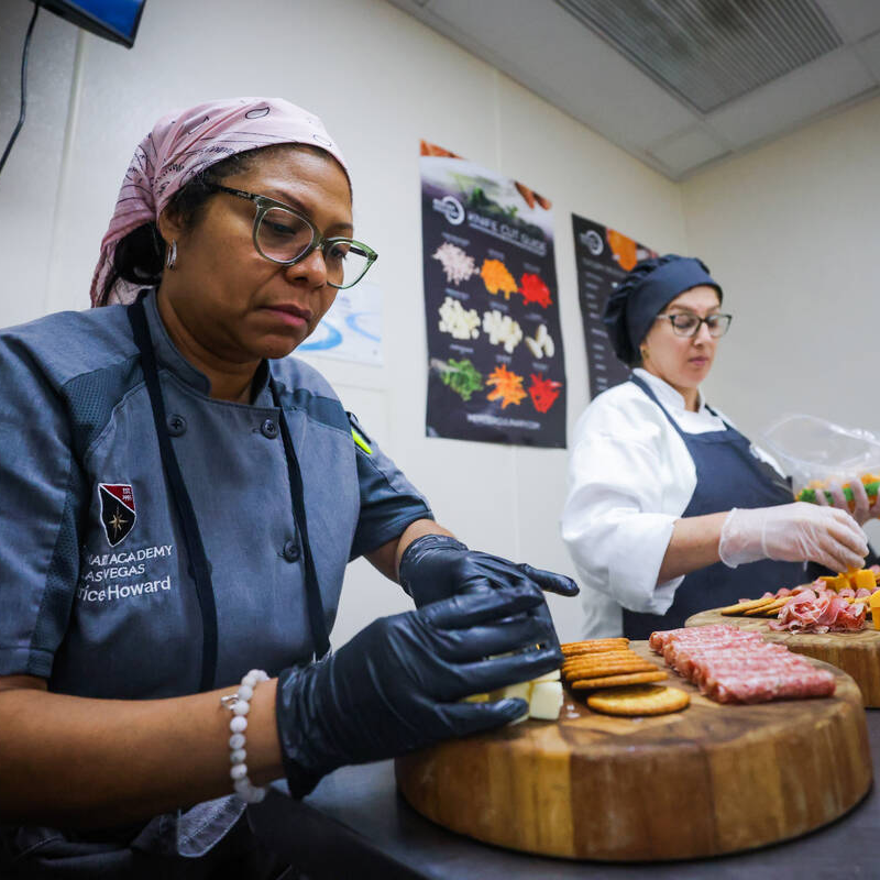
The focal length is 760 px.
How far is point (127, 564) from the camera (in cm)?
55.0
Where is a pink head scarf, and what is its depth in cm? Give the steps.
Position in the image: (193, 156)
Edge pixels: (90, 293), (285, 100)
Apparent size = √((285 - 90)² + (293 - 100)²) = 274 px
Actual size ≈ 23.6 cm
Distance = focal length · actual size / apparent size = 760 · 23.6 / 274 = 65.5 cm
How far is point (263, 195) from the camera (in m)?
0.613
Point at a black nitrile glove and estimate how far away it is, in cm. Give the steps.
Position in the image: (410, 681)
Edge pixels: (282, 745), (546, 620)
Apparent size = √((546 - 282)² + (745 - 620)²) = 292 px
Actual size ≈ 17.2 cm
Distance = focal length · actual size / apparent size = 760 · 17.2 / 292 = 44.8 cm
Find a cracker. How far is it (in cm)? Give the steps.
Position in the image: (638, 701)
Edge pixels: (587, 702), (686, 700)
Apparent size = √((686 - 587)² + (702 - 700)²) = 99 px
Actual size ≈ 6.1 cm
Distance = focal length · actual size / apparent size = 760 · 6.1 / 99 = 46.8 cm
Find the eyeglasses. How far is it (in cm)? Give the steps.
Position in the image: (303, 240)
Edge pixels: (211, 187), (366, 273)
Apparent size = √((366 - 211)² + (273 - 187)²) = 177 px
Actual size ≈ 14.5 cm
Distance = focal length · actual size / apparent size = 760 · 14.5 / 177 = 62.3 cm
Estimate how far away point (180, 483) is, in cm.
59.8
